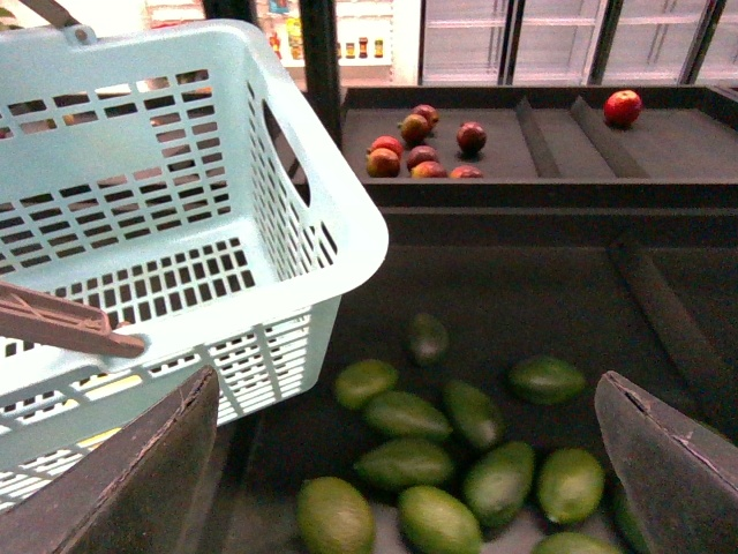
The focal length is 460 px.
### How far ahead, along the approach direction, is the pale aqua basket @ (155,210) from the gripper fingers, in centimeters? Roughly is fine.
Around 33 centimeters to go.

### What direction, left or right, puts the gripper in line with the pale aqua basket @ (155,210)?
Left.

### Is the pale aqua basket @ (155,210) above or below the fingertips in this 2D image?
In the 2D image, the pale aqua basket @ (155,210) is above the fingertips.

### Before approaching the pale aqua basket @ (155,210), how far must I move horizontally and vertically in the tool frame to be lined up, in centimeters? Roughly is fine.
Move 21 centimeters left and 9 centimeters down.

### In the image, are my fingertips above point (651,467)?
Yes.

